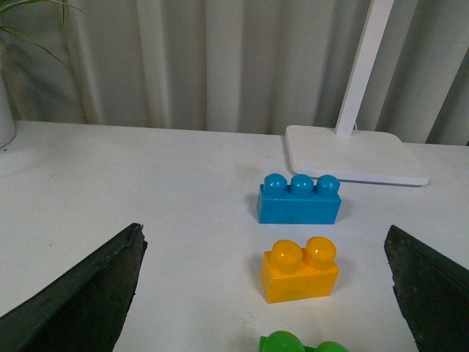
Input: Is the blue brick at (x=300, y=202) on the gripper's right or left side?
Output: right
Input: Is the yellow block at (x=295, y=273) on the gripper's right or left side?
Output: right
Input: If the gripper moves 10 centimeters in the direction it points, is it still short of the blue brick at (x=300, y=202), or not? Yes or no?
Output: yes
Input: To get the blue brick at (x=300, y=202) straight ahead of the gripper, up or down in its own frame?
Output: down
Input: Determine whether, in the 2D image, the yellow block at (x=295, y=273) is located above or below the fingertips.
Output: below
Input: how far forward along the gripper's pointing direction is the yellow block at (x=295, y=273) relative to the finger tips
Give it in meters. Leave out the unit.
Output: 0.103
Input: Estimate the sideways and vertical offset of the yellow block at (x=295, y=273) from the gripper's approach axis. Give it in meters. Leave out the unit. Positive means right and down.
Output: 0.044, 0.132
